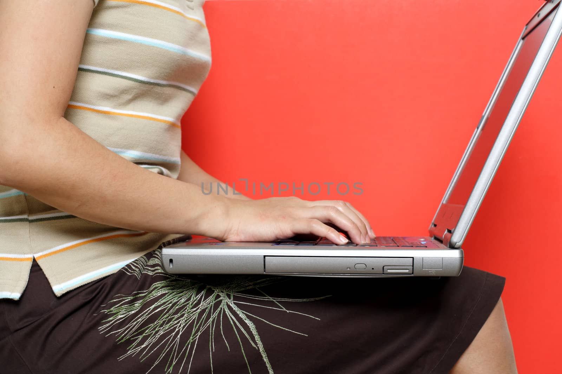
- Compare the depth of the spot at 123,13 and the laptop screen seen at 497,116; which is closer to the camera?
- The spot at 123,13, it seems.
- In terms of distance to the camera, which is greater: the laptop keyboard seen at 373,242 or the spot at 383,153?
- I think the spot at 383,153.
- Give the depth of the spot at 206,306 relative to the camera. Use meters. Round it.
- 0.48m or so.
- Tell me how far it is between the spot at 206,306 and the laptop keyboard seen at 373,242. Use meters. Round it.
- Roughly 0.16m in a straight line.
